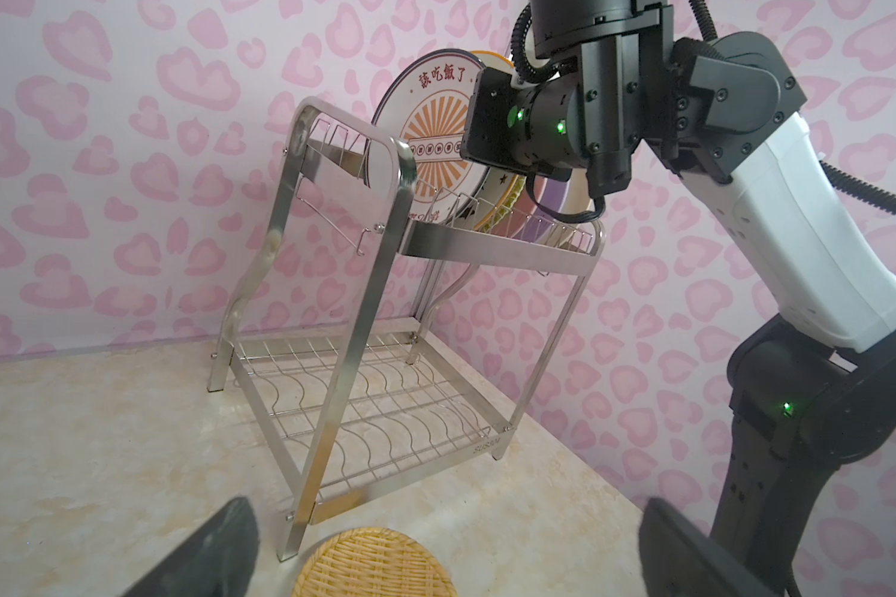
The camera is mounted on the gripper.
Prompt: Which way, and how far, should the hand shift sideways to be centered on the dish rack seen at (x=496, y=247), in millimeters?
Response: right: 52 millimeters

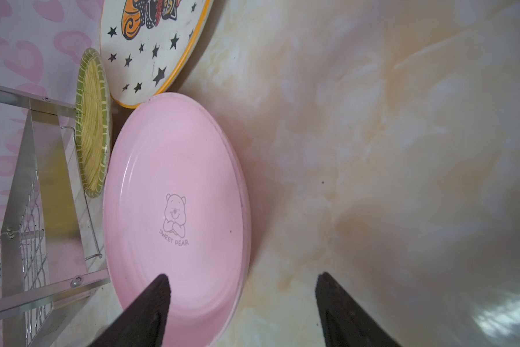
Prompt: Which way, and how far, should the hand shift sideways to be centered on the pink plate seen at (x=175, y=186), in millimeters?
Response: left: 61 millimeters

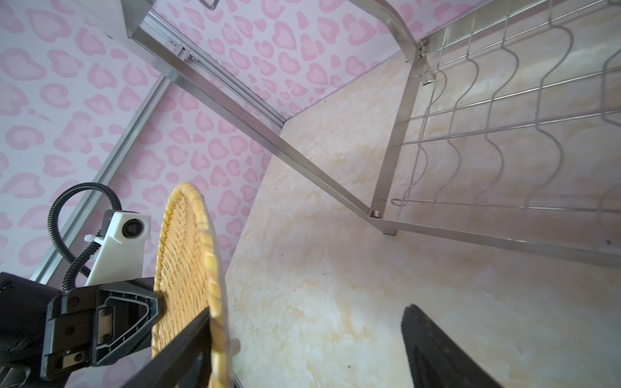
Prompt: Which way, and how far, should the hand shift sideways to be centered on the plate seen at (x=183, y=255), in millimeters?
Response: left: 101 millimeters

